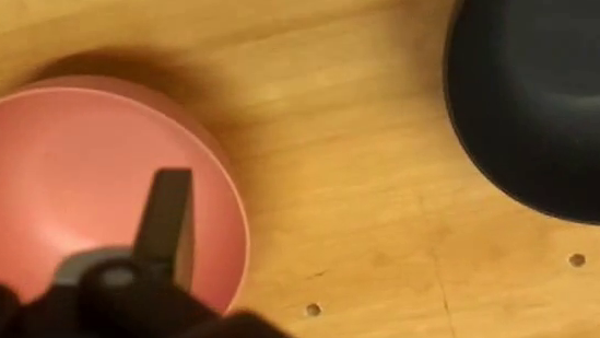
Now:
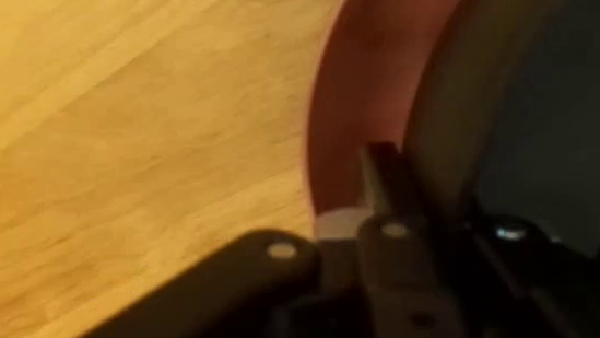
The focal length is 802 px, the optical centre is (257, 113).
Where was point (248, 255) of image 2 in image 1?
on the gripper
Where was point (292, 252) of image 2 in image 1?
on the gripper
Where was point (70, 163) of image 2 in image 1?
out of view
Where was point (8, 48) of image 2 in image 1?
out of view
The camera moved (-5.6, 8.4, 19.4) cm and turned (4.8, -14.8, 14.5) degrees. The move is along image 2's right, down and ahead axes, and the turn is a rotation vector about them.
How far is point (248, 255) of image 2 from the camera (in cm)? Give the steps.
Match in image 1: it moves with the camera, so can't triangulate
Depth ≈ 11.8 cm
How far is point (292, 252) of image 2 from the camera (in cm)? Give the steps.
Match in image 1: it moves with the camera, so can't triangulate
Depth ≈ 12.0 cm
